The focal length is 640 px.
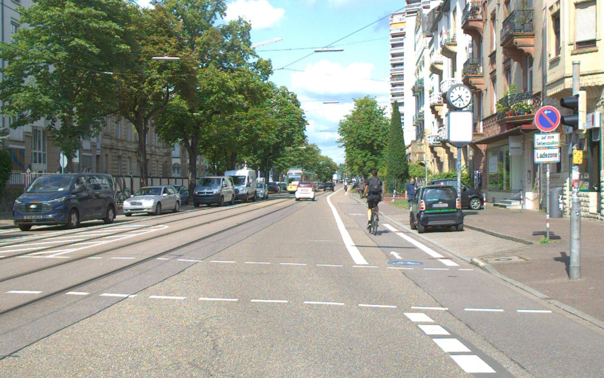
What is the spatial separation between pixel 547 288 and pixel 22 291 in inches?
299

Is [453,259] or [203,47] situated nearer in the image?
[453,259]

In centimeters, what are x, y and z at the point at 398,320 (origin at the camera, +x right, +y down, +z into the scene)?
(108, 140, 721)

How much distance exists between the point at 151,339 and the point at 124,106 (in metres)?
36.2

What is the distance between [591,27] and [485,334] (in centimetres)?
1812

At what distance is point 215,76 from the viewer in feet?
159

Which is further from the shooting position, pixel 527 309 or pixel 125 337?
pixel 527 309

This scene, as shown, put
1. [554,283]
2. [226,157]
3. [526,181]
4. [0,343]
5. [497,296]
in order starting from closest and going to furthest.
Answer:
[0,343], [497,296], [554,283], [526,181], [226,157]

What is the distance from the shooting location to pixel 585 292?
9.03 metres

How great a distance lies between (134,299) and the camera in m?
8.43

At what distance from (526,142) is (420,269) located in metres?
21.3

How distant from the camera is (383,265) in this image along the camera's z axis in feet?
39.8

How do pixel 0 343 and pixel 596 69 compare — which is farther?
pixel 596 69

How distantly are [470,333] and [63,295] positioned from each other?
5.33 metres

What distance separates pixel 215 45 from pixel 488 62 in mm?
21939

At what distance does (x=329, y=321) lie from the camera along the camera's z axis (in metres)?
7.08

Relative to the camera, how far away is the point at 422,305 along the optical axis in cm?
817

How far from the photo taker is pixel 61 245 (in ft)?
51.5

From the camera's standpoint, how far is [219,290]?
9170mm

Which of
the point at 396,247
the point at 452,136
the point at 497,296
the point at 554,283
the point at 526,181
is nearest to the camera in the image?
the point at 497,296

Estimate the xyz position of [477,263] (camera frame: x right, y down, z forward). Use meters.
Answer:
(3.51, 1.40, 12.78)

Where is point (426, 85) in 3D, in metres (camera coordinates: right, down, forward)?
(13.47, -10.71, 69.21)

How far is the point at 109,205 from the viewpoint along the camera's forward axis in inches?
1012
